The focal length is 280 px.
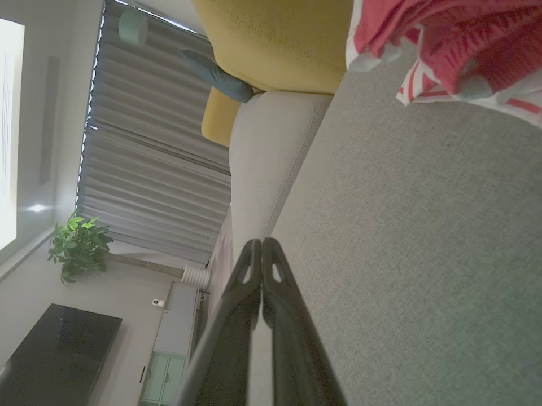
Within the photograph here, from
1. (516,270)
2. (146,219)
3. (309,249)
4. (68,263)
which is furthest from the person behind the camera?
(146,219)

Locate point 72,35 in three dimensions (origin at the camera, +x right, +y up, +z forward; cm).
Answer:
(-220.0, 186.8, 305.1)

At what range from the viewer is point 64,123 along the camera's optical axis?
11.079 feet

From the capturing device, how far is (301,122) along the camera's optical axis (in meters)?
0.67

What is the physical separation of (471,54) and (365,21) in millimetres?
54

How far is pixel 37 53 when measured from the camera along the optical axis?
2.68 meters

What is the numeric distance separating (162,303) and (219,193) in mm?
1698

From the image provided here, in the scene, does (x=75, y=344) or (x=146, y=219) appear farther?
(x=146, y=219)

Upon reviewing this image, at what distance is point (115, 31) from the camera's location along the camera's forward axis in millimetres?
3226

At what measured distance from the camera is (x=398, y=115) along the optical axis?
0.785ft

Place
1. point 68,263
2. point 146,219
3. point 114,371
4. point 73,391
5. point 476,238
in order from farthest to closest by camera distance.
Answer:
point 146,219
point 68,263
point 114,371
point 73,391
point 476,238

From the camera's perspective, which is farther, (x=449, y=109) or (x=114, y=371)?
(x=114, y=371)

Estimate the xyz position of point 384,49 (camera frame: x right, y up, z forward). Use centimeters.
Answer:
(5.6, 7.6, 14.4)

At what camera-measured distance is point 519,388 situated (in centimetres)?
11.3

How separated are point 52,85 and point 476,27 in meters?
4.04

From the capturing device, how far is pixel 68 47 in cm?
306.6

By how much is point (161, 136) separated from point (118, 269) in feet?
6.13

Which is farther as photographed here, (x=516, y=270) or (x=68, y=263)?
(x=68, y=263)

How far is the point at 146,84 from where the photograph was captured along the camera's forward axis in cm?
348.3

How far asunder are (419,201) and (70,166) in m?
4.41

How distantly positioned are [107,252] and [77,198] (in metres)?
0.98

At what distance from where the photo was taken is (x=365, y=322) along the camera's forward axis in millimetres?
198

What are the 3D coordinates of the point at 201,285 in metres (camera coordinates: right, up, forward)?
(-0.920, -1.098, 3.581)
